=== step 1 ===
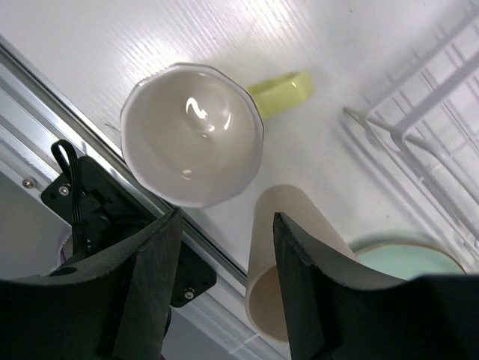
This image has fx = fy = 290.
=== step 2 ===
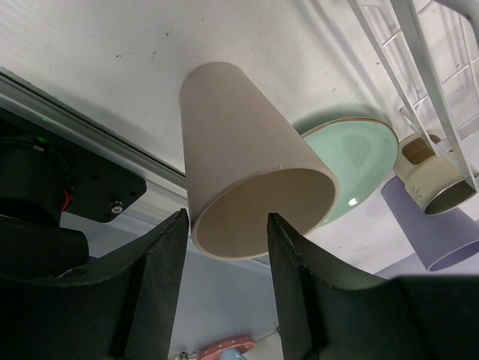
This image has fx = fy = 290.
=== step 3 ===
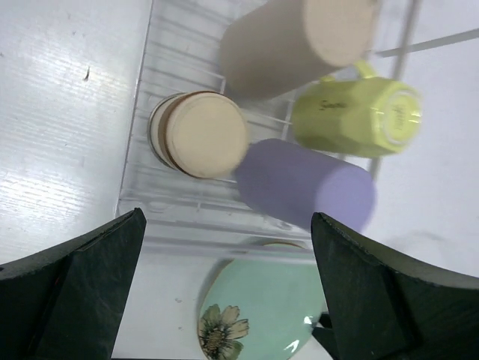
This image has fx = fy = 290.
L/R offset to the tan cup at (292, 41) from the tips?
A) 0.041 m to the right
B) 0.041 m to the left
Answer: A
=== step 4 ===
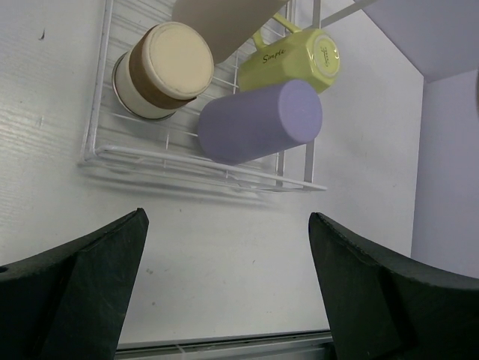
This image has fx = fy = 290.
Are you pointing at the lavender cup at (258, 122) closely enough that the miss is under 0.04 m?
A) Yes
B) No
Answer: B
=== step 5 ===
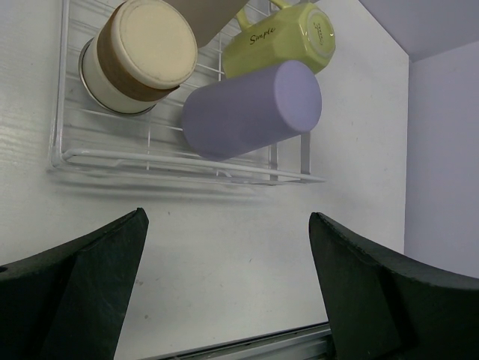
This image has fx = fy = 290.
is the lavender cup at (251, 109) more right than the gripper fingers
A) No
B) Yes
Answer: B
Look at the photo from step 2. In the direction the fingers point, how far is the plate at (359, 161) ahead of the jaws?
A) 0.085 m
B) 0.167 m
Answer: B
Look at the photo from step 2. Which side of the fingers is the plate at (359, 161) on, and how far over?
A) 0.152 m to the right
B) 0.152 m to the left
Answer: A
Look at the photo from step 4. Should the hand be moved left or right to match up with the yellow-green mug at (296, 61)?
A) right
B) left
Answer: A
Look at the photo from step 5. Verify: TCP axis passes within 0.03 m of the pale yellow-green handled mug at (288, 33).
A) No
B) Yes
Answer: A
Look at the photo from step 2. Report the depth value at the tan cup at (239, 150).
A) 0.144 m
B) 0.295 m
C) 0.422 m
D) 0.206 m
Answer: A
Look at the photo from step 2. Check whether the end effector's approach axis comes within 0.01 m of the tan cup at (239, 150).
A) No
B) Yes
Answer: A
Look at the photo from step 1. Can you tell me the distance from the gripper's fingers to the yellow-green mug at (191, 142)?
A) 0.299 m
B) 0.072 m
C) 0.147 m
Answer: C
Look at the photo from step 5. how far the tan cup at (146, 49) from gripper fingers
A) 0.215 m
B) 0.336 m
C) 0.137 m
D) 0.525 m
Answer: C
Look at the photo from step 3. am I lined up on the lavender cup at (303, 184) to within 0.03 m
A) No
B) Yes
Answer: A
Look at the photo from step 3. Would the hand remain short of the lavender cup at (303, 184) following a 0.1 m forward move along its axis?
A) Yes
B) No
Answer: B
